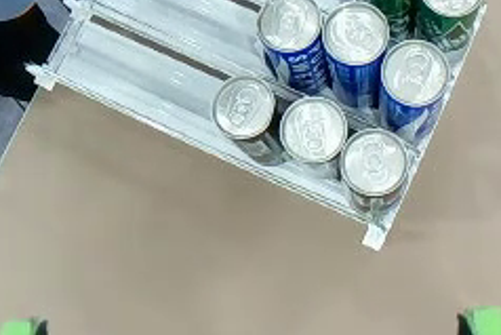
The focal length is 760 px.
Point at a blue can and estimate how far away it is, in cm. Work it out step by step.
Position in the image: (413, 66)
Edges: (382, 85), (442, 95)
Size in pixels = sqrt((442 - 382)^2 + (95 - 85)^2) = 61 px
Physical size ≈ 4.6 cm
Distance = focal length * physical size / size in pixels = 760 * 4.6 / 61 = 57.3 cm
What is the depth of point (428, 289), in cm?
65.0
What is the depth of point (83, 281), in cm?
69.8
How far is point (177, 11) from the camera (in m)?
0.75
